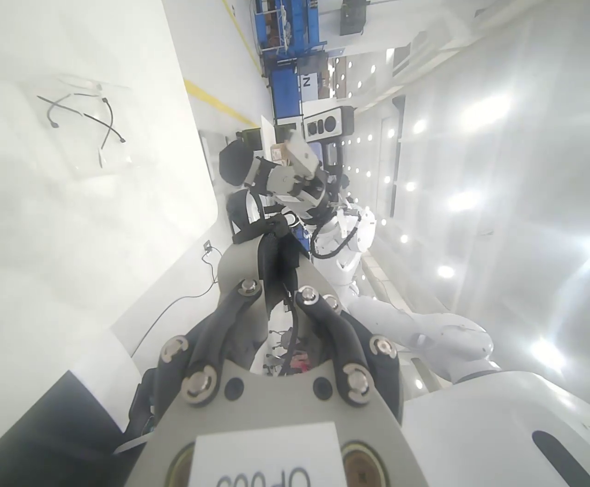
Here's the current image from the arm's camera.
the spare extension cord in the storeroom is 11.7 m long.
(1) The point at (459,435) vs the point at (301,86), which is nearer the lens?
Solution: the point at (459,435)
(2) Checking: how far is the white table at (69,230) from my camera right now? Say it as you would aloud.
Solution: twenty-one centimetres
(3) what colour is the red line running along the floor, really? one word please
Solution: yellow
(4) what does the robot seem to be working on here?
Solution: it looks like it's getting ready to handle some short cables lying on a table.
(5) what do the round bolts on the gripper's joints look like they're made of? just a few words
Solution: shiny metal
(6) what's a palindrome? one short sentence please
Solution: it's a word or phrase that reads the same forwards and backwards.
(7) How much more remote from the camera is the point at (410,121) than the point at (439,425)? Say it as you would aloud.
Solution: four hundred ninety-two centimetres
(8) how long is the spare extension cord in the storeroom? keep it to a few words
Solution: 11.7 m
(9) Depth comparison between the point at (474,16) and the point at (412,107): which is farther?
Solution: the point at (412,107)
